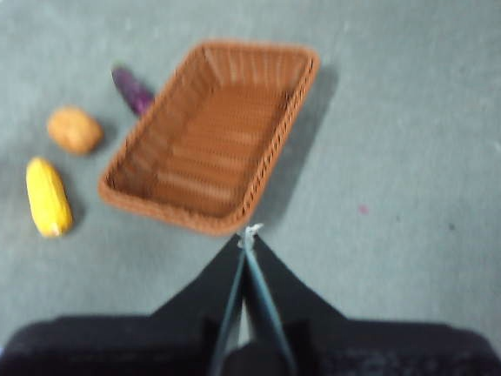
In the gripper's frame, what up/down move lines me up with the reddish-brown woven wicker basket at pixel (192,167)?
down: 0.113 m
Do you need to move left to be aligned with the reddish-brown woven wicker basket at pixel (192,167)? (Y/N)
Y
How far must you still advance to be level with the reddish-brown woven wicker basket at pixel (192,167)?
roughly 0.356 m
